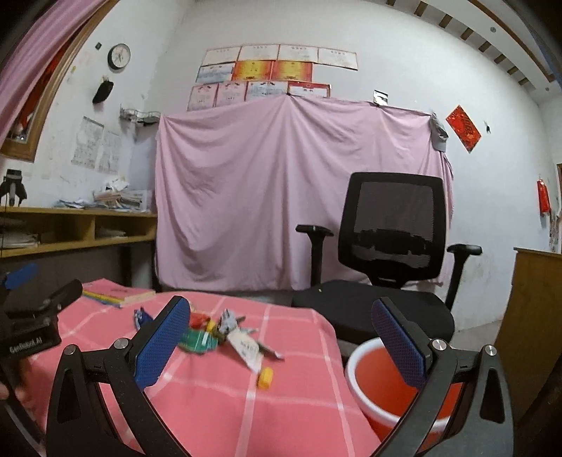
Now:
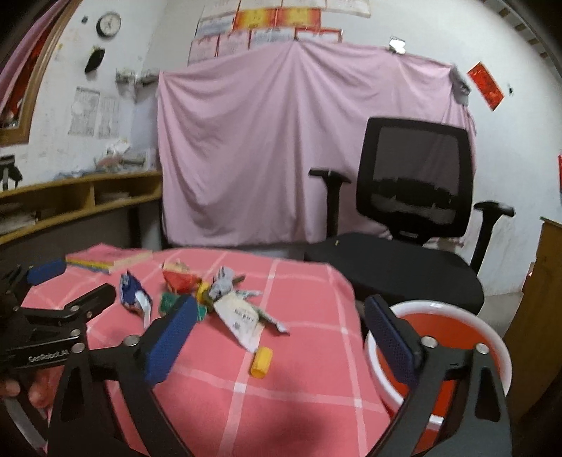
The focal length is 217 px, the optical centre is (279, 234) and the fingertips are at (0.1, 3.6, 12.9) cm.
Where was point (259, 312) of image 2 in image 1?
[259, 344]
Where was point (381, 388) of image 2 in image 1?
[359, 400]
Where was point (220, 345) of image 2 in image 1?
[232, 367]
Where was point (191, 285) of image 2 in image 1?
[202, 322]
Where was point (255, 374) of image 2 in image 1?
[262, 385]
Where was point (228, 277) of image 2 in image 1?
[233, 317]
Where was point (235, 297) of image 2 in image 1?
[239, 332]
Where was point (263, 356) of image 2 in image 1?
[267, 373]
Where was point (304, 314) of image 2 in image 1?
[295, 346]
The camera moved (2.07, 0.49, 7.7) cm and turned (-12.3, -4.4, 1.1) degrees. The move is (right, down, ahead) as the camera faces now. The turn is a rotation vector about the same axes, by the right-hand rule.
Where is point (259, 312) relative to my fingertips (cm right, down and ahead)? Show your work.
Same point in image 1: (259, 344)
Lens distortion: too large to triangulate
Depth by eye ≈ 24.0 cm
Right of the camera ≈ -2.3 cm
Down from the camera ≈ 9.0 cm
Offset = (right, down, depth) - fingertips = (-2.3, 9.0, 24.0) - (0.1, 3.6, 12.9) = (-2.4, 5.4, 11.1) cm
Between the fingers? no
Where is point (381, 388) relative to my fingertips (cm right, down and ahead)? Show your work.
Same point in image 1: (359, 400)
Lens distortion: too large to triangulate
Depth by eye ≈ 18.0 cm
Right of the camera ≈ 11.8 cm
Down from the camera ≈ 17.7 cm
Offset = (right, down, depth) - fingertips = (11.8, 17.7, 18.0) - (0.1, 3.6, 12.9) = (11.7, 14.1, 5.1) cm
Between the fingers? no
